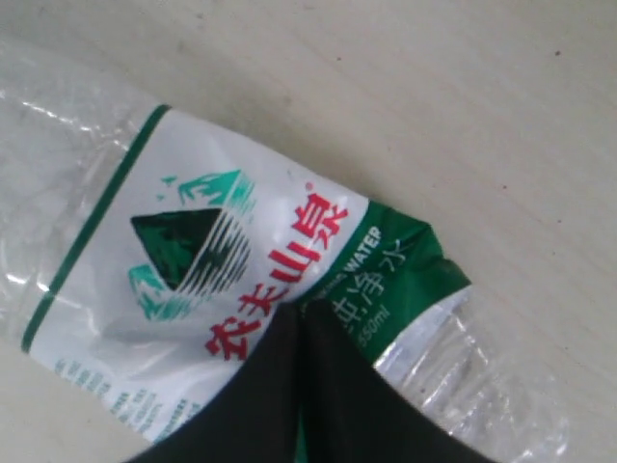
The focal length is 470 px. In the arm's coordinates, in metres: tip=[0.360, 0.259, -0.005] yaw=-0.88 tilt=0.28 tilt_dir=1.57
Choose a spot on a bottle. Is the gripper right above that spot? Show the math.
Bottle: at (223, 250)
Where the gripper would land: (309, 329)
Offset right in the image ≈ -0.015 m
Offset up in the image ≈ 0.026 m
Image right, in the arm's axes = (cos(yaw), sin(yaw)) = (cos(-0.88), sin(-0.88)) = (0.637, -0.771)
Image up, in the arm's axes = (-sin(yaw), cos(yaw)) = (0.771, 0.637)
Move = offset right * image right + offset up * image up = -0.015 * (0.637, -0.771) + 0.026 * (0.771, 0.637) = (0.010, 0.028) m
New position = tip + move = (0.360, 0.259) + (0.010, 0.028) = (0.370, 0.287) m
Distance to move = sqrt(0.010^2 + 0.028^2) = 0.030 m
Lined up (within 0.02 m)? 0.030 >= 0.02, so no
